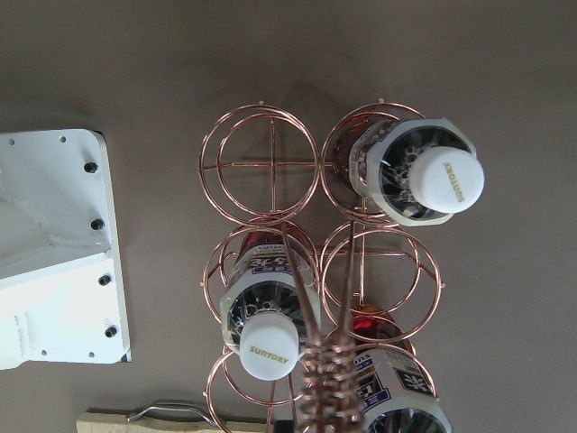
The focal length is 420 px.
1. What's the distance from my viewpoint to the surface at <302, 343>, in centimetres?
22.5 centimetres
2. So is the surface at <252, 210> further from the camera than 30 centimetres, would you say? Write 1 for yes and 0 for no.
1
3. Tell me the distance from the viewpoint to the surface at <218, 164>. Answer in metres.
0.419 metres
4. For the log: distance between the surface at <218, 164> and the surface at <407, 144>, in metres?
0.241 metres
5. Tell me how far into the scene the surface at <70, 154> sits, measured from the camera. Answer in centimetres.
42.9 centimetres
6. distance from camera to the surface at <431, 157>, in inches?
7.5 inches
